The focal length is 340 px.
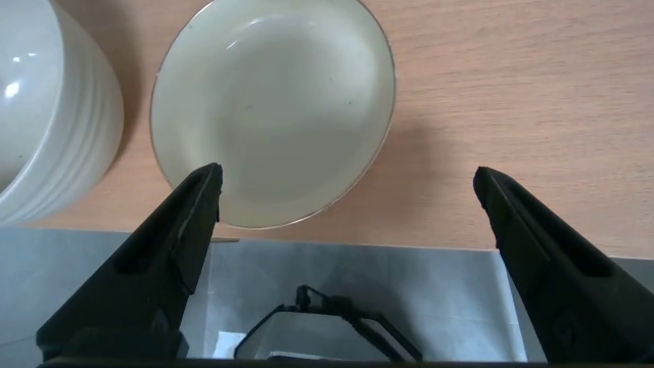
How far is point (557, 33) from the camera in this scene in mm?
193

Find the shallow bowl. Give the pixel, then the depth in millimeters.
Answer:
(272, 102), 225 millimeters

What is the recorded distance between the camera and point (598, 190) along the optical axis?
0.558 feet

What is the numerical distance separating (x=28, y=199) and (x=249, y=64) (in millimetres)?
150

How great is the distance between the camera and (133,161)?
0.24 m

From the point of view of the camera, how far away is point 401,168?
196 millimetres

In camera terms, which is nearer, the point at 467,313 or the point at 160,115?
the point at 160,115

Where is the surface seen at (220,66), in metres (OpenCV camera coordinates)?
(-0.076, -0.083, 0.241)

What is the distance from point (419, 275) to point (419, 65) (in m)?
0.79

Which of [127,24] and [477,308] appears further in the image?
[477,308]

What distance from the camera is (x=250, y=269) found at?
101.8cm

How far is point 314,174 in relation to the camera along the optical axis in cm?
20.7

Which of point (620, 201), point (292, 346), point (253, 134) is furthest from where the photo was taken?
point (292, 346)

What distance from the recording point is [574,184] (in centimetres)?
17.3

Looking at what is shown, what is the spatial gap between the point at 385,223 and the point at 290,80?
114 mm

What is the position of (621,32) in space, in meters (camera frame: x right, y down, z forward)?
(0.162, -0.083, 0.185)

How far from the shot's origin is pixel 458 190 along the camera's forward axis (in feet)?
0.61

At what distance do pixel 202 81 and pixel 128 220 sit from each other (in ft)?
0.36
